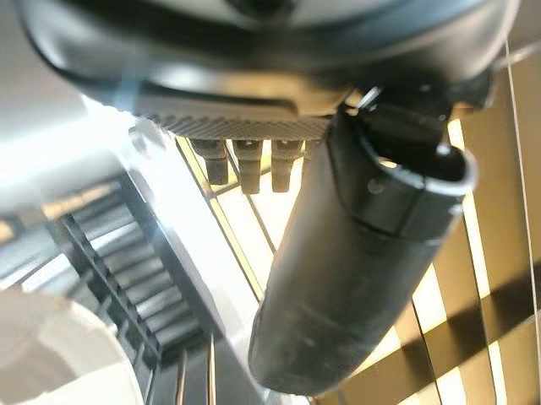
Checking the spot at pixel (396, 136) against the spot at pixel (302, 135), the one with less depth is the spot at pixel (396, 136).
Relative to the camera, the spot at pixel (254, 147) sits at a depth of 0.122 m.
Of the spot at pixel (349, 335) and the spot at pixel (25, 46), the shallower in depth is the spot at pixel (349, 335).
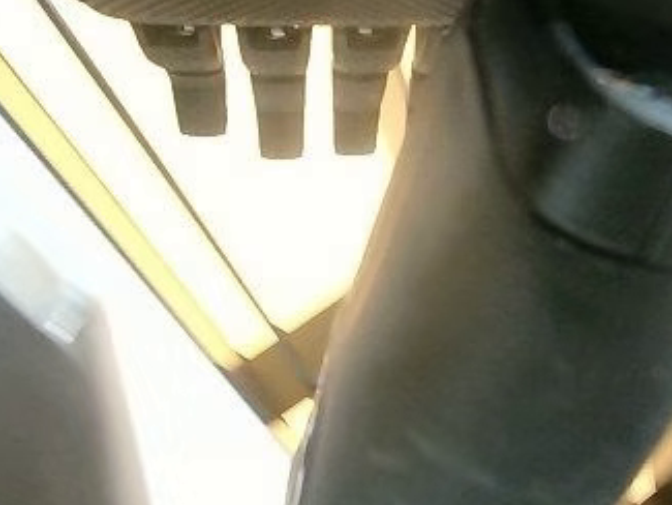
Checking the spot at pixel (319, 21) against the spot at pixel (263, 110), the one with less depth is the spot at pixel (319, 21).
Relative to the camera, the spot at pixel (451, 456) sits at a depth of 0.066 m.
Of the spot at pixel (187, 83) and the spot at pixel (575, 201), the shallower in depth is the spot at pixel (575, 201).
